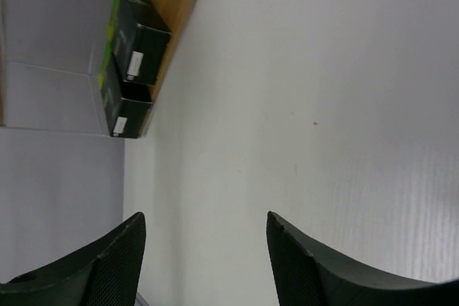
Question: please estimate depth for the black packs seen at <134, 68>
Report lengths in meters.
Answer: 0.499

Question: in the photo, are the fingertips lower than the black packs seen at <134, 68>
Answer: yes

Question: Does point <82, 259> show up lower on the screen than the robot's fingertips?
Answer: yes

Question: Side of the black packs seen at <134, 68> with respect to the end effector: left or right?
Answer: left

